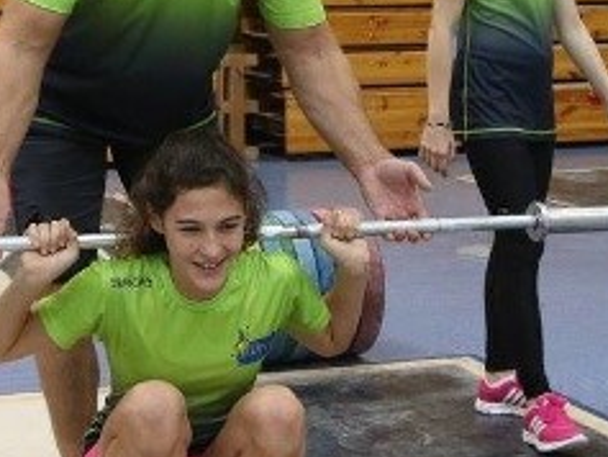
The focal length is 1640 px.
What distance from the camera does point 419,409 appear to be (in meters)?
4.27

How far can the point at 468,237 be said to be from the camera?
23.2ft

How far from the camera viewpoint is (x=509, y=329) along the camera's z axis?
4015mm

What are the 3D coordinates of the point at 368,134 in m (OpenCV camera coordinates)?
(0.12, -0.17, 3.00)

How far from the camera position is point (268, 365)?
4.72 metres

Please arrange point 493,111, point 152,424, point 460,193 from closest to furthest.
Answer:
point 152,424 < point 493,111 < point 460,193

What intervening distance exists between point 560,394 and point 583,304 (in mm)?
1539

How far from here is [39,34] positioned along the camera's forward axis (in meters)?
2.68

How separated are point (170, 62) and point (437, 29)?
1.15m

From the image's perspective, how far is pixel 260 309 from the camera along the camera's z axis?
2.82m

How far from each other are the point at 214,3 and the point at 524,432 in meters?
1.57

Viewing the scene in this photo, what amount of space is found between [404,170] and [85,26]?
0.60 meters

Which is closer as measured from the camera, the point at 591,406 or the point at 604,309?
the point at 591,406

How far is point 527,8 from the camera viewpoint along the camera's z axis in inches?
153

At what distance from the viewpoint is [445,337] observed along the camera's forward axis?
5276mm

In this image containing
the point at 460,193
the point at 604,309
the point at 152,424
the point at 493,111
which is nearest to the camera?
the point at 152,424

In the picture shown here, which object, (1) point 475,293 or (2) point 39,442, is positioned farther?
(1) point 475,293

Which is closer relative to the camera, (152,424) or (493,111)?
(152,424)

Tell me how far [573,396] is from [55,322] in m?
2.21

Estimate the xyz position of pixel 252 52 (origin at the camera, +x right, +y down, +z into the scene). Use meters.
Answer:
(-0.32, -1.08, 10.06)

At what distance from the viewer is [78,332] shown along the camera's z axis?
2722 mm

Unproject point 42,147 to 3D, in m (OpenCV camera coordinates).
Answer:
(-0.47, -0.15, 2.95)

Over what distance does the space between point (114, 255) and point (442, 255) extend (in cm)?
397
